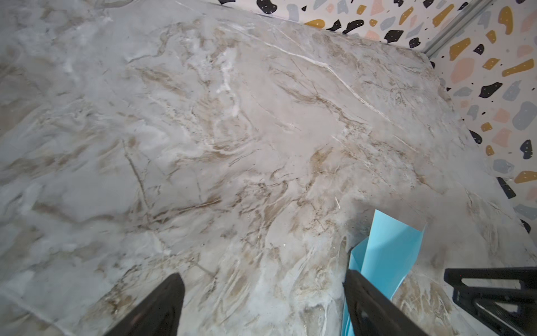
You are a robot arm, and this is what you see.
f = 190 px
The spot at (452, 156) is 0.0 cm above the counter.
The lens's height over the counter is 24.2 cm.
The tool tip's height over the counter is 14.1 cm.
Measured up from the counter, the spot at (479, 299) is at 11.1 cm.
